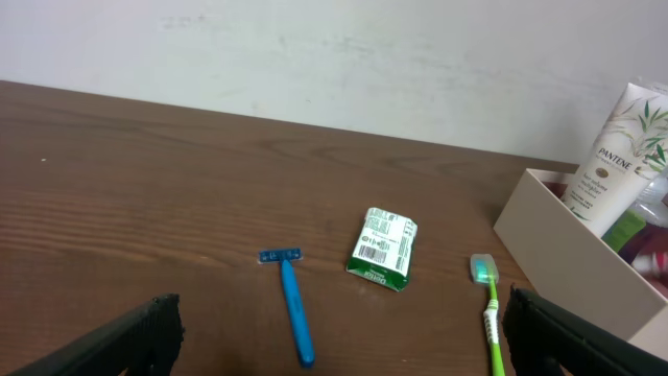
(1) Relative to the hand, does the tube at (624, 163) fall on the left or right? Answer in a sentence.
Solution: Compared with the jaws, the tube at (624, 163) is off to the right.
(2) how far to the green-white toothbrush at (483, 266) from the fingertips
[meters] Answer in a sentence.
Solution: The straight-line distance between the gripper tips and the green-white toothbrush at (483, 266) is 0.307 m.
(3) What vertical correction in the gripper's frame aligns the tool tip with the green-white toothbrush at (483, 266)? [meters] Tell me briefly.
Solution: Shift 0.158 m down.
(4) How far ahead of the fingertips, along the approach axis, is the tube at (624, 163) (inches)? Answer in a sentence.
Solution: The remaining forward travel before the fingers are even with the tube at (624, 163) is 8.2 in.
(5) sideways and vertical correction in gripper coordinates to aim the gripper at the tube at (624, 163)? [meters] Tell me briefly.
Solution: Go 0.257 m right and 0.040 m down.
